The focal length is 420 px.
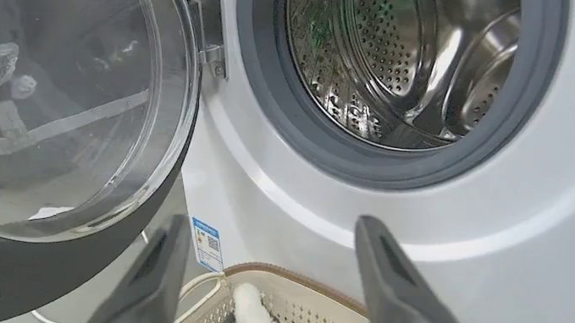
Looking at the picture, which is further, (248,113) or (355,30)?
(355,30)

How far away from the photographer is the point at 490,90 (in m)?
0.695

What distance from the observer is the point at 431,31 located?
0.740 metres

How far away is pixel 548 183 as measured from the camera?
0.361m

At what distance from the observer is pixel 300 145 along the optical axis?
531 millimetres

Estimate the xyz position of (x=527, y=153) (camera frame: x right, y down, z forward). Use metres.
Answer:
(0.204, -0.006, 0.367)

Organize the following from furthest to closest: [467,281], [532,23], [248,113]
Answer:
[248,113] → [467,281] → [532,23]

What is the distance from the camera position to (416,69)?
0.776 metres

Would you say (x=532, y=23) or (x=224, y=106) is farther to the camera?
(x=224, y=106)

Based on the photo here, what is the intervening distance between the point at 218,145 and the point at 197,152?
0.175 feet

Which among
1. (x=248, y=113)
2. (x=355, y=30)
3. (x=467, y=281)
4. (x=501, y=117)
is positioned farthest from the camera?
(x=355, y=30)

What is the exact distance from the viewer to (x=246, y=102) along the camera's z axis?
56.2 cm

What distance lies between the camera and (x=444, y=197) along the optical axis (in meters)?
0.428

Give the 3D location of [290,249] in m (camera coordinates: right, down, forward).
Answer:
(0.003, 0.126, 0.586)

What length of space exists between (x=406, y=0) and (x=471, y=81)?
0.176 m

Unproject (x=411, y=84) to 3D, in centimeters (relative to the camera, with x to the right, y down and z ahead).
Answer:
(22.4, -13.9, 79.2)

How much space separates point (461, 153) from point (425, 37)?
1.335ft

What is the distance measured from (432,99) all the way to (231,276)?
48.1 cm

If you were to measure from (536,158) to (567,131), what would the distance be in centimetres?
3.2

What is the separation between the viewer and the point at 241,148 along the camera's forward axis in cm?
59.0

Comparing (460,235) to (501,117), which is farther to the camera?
(460,235)

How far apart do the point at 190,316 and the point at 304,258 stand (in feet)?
0.578

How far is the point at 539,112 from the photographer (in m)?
0.352
